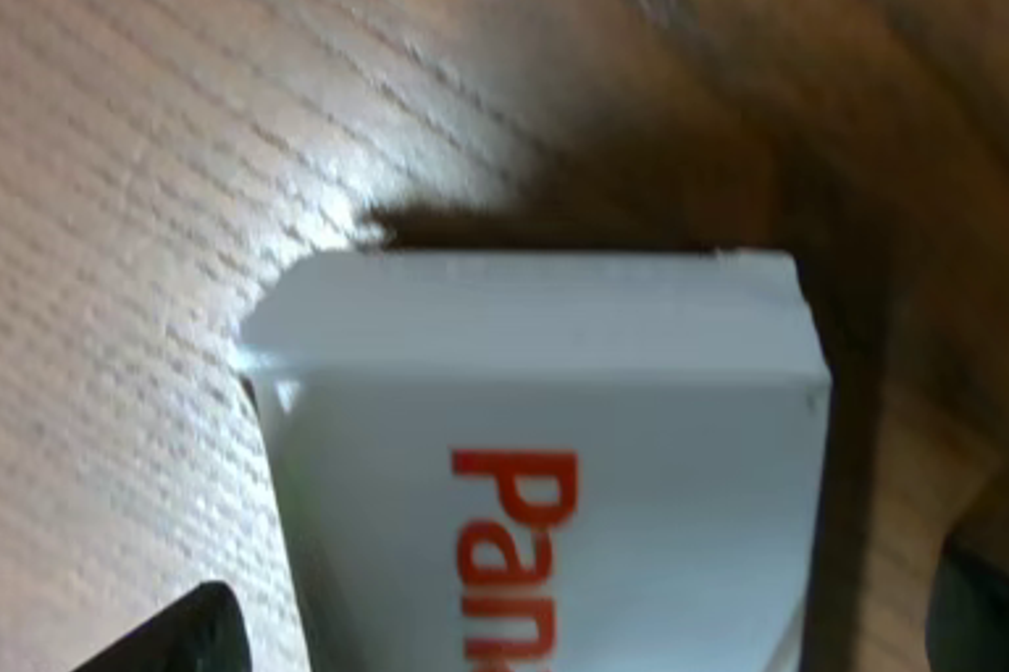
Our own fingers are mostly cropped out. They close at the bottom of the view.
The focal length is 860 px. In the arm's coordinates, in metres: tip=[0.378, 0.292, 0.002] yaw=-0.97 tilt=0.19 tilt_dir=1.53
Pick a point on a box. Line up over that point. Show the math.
Box: pixel (547, 413)
Going straight down, the gripper lands at: (563, 642)
Offset right in the picture: about 0.002 m
Offset up in the picture: about 0.034 m
Picture right, in the arm's axes = (cos(yaw), sin(yaw)) = (cos(-0.97), sin(-0.97)) = (0.565, -0.825)
Picture up, in the arm's axes = (-sin(yaw), cos(yaw)) = (0.825, 0.565)
Move = offset right * picture right + offset up * picture up = 0.002 * (0.565, -0.825) + 0.034 * (0.825, 0.565) = (0.029, 0.018) m
Target = tip + move = (0.378, 0.292) + (0.029, 0.018) = (0.407, 0.310) m
Distance to move = sqrt(0.029^2 + 0.018^2) = 0.034 m
Lined up already (within 0.02 m)? 0.034 >= 0.02, so no
